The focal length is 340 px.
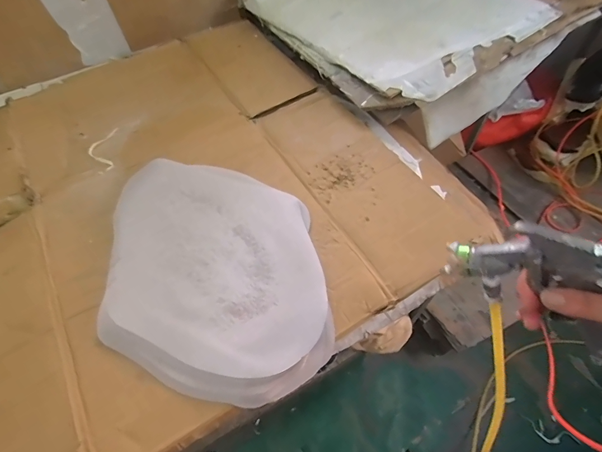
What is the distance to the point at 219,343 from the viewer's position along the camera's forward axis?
0.562m

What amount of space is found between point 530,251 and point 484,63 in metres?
0.785

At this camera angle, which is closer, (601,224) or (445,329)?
(445,329)

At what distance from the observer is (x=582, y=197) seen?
140.9cm

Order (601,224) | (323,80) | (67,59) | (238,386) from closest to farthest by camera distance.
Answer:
(238,386) < (323,80) < (67,59) < (601,224)

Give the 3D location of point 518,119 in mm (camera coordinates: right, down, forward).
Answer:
(920, -450, 1426)

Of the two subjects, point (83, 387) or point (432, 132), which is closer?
point (83, 387)

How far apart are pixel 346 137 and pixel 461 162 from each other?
982 mm

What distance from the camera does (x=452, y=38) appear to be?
862 mm

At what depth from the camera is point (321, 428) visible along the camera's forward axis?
1.143 metres

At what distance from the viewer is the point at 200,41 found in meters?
1.085

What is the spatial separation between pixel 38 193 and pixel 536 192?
5.860 feet

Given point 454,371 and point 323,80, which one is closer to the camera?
point 323,80

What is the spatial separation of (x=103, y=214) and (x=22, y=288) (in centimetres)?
20.2

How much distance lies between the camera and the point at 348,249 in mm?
689

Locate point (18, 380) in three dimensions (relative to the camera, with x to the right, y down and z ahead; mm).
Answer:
(-469, 256, 561)

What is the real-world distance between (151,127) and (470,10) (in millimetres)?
910

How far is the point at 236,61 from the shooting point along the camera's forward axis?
1019mm

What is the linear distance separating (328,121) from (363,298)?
488 millimetres

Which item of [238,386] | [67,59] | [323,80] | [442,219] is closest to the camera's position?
[238,386]

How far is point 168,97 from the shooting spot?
954mm

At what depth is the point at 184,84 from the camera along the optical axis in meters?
0.973

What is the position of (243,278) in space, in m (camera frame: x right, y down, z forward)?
(-0.107, 0.097, 0.626)
